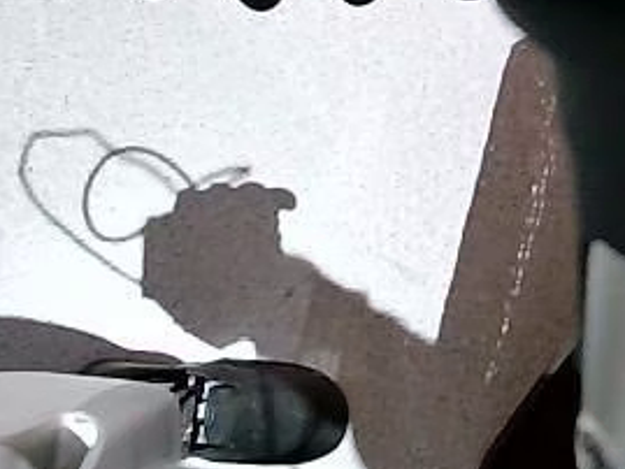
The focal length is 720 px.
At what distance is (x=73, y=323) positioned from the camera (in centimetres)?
51.9

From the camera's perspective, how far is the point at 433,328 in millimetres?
568

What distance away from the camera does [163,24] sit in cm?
56.6

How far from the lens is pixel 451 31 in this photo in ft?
2.010

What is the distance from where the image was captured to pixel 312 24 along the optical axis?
591 millimetres

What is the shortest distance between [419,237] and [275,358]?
0.482 ft

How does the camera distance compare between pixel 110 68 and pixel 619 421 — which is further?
pixel 110 68

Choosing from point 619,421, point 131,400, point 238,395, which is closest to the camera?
point 619,421

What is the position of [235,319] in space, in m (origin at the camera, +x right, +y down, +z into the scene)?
(-0.058, 0.063, 0.542)

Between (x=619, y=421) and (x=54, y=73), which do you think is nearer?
(x=619, y=421)

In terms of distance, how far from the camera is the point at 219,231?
1.802 ft

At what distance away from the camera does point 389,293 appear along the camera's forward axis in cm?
56.6

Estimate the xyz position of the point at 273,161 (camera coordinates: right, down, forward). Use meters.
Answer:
(-0.031, -0.058, 0.566)

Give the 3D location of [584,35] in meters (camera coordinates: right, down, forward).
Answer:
(0.023, -0.017, 0.062)

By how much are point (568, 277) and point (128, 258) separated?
0.344 meters

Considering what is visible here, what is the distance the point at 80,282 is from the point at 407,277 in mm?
247

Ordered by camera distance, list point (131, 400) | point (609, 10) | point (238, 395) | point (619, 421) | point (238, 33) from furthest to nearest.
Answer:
1. point (238, 33)
2. point (238, 395)
3. point (131, 400)
4. point (619, 421)
5. point (609, 10)

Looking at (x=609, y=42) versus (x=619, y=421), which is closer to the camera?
(x=609, y=42)

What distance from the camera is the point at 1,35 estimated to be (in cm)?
53.9

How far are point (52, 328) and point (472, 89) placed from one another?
382mm

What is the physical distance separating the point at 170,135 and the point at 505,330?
0.983 ft

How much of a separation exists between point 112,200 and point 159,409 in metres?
0.221

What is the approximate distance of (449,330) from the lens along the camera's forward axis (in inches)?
22.44
